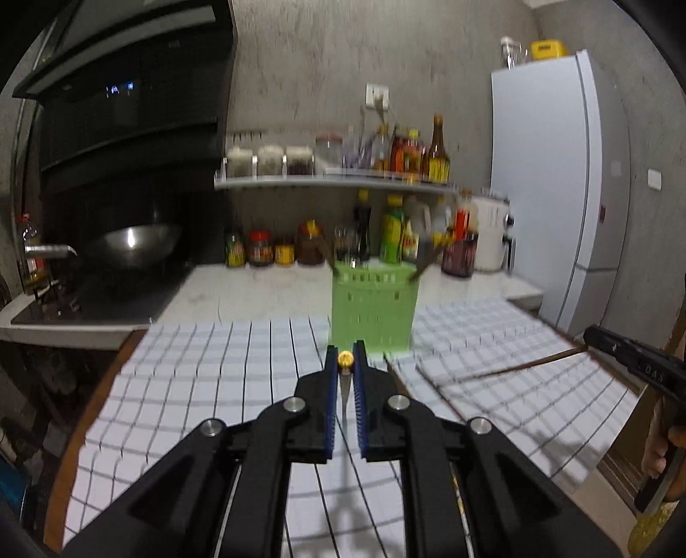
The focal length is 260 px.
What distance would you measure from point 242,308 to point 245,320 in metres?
0.060

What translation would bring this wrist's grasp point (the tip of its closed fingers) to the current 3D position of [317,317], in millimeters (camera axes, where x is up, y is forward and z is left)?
(-25, 421, 51)

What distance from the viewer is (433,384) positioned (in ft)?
1.195

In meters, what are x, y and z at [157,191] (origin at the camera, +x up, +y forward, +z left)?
(0.327, 0.679, 0.618)

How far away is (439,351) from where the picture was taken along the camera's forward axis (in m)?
0.441

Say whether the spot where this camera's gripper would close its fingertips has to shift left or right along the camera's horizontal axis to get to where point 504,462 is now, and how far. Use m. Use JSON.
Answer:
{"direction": "right", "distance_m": 0.045}

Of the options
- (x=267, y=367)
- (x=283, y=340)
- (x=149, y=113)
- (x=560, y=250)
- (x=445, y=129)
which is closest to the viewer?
(x=267, y=367)

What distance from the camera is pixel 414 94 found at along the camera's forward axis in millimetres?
780

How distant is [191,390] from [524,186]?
1180 millimetres

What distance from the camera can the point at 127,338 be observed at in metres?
0.402

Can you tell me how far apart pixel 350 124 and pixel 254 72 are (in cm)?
39.7

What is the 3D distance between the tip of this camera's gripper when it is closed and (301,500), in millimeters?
186

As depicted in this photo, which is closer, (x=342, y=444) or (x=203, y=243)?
(x=342, y=444)

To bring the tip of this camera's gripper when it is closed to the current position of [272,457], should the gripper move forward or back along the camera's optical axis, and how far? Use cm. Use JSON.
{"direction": "back", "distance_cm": 7.4}

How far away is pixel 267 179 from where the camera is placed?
0.678 m

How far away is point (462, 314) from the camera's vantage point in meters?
0.583

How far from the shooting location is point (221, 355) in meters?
0.401

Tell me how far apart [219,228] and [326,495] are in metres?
0.838

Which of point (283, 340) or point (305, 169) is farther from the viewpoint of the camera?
point (305, 169)

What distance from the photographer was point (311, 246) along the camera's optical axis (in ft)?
2.782

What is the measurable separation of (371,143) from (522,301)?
71.0cm

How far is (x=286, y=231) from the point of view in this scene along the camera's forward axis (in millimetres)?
882

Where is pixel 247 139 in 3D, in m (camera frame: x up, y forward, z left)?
(0.494, 0.731, 0.313)

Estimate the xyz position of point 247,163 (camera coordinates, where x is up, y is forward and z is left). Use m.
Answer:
(0.372, 0.684, 0.281)

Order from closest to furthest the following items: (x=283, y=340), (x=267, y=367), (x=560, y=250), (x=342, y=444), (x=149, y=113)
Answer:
(x=342, y=444) → (x=267, y=367) → (x=283, y=340) → (x=149, y=113) → (x=560, y=250)

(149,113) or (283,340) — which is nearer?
(283,340)

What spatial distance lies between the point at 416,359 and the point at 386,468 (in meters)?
0.217
